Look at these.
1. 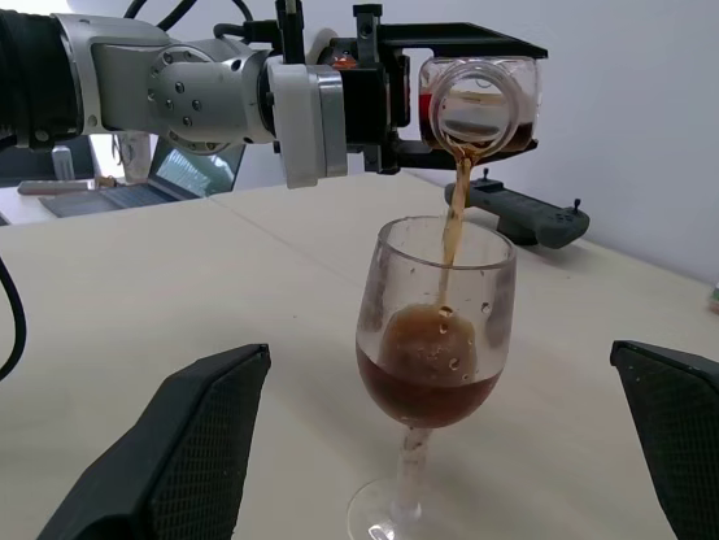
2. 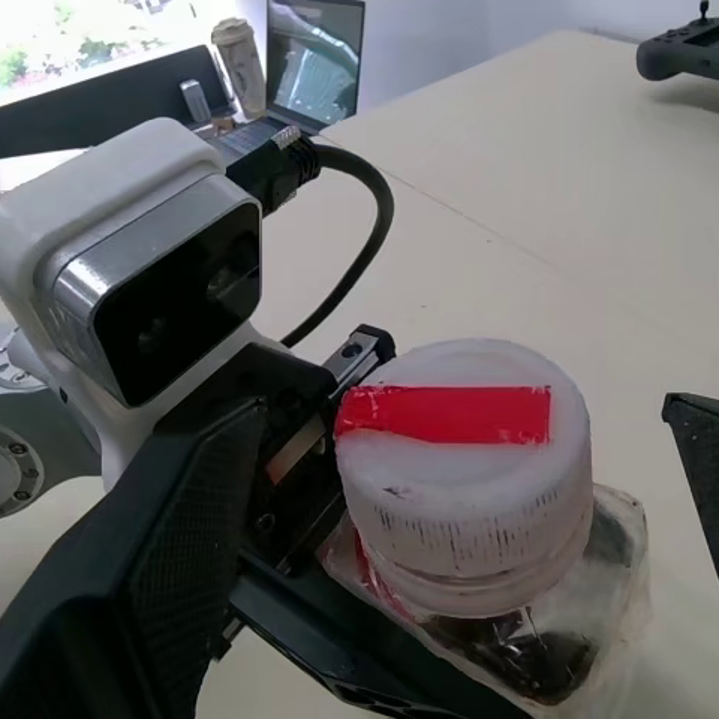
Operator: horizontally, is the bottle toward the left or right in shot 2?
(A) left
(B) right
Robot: (B)
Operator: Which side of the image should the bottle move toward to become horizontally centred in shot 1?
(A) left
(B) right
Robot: (A)
